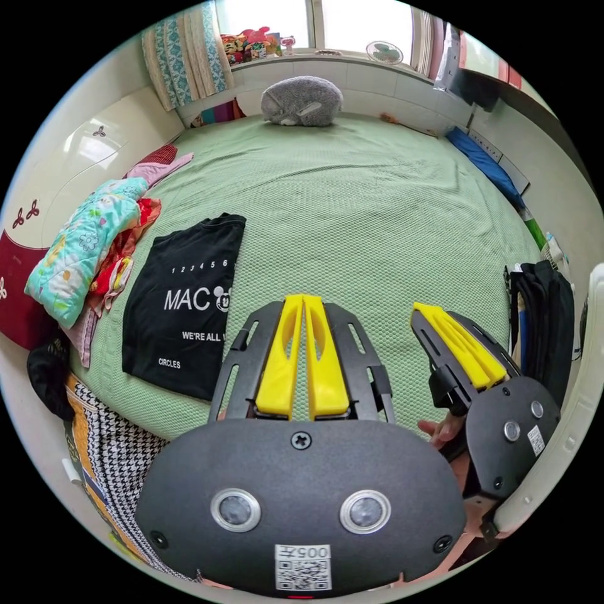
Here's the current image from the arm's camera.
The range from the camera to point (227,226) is 34.3 cm.
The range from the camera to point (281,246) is 36.0 cm.
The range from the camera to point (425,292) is 30.8 cm.
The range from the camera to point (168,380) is 28.6 cm.
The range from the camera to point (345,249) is 35.1 cm.
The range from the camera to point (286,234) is 36.8 cm.
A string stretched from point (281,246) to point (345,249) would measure 13.3 cm.
